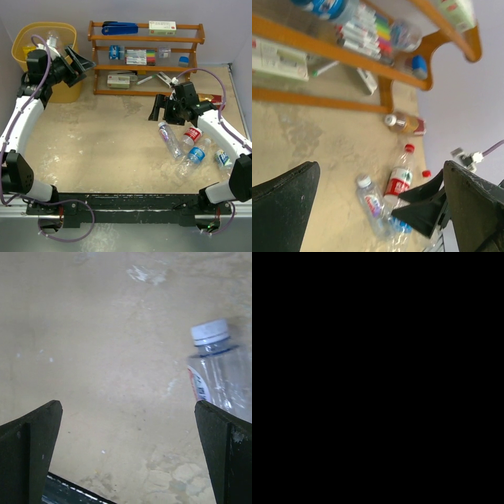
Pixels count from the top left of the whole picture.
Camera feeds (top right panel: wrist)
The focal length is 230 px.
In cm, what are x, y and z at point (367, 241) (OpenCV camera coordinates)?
(-2.5, 29.2, 57.0)

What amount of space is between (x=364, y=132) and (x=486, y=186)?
0.530 metres

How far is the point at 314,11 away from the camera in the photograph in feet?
0.963

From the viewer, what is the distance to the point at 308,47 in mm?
312

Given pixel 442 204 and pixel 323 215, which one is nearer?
pixel 442 204

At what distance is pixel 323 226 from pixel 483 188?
0.453 meters

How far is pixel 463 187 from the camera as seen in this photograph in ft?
0.346

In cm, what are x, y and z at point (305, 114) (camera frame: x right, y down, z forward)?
(-15.0, -2.3, 47.9)

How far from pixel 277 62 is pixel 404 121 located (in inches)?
15.75

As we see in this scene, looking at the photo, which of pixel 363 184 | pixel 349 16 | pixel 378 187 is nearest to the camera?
pixel 349 16

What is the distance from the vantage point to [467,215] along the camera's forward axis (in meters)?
0.099

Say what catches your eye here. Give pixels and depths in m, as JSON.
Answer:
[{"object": "amber bottle", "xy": [405, 122], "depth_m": 0.690}]

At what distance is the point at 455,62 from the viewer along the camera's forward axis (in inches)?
32.90

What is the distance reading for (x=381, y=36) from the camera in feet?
1.449

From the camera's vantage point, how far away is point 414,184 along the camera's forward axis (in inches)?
31.24

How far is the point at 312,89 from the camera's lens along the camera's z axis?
496 mm

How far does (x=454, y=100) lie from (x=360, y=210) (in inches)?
21.02

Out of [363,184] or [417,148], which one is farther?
[417,148]
